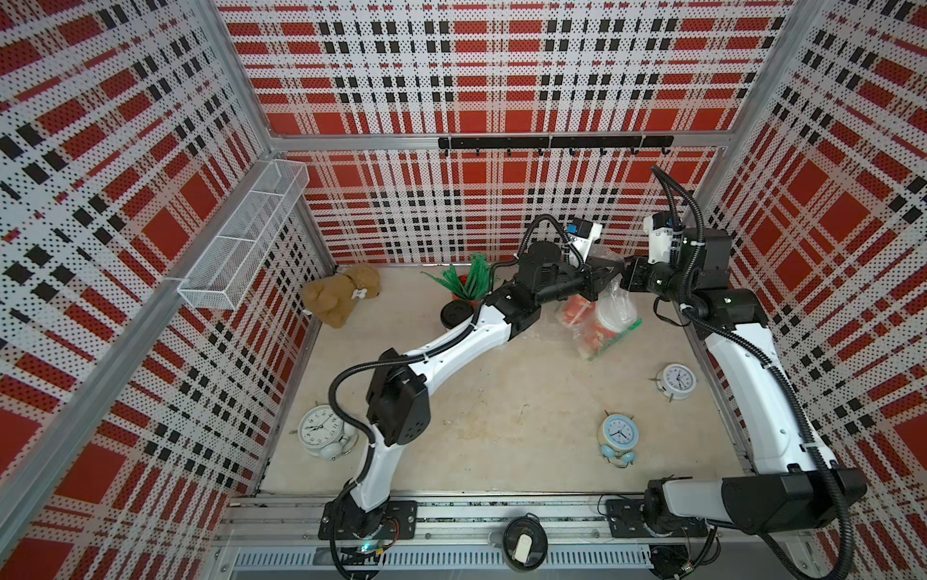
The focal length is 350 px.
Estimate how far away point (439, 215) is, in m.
1.125
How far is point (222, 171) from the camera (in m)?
0.770
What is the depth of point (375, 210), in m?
1.104
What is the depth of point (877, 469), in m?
0.606
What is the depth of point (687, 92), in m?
0.839
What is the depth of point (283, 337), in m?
1.001
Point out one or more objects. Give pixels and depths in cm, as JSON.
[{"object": "white wire mesh basket", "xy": [229, 266], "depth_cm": 71.6}, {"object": "black hook rail", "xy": [633, 141], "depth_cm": 89.3}, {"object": "brown teddy bear", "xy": [331, 298], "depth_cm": 98.5}]
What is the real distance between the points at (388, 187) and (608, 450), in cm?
91.2
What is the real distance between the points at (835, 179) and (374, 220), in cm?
112.0
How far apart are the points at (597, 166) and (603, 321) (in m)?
0.492
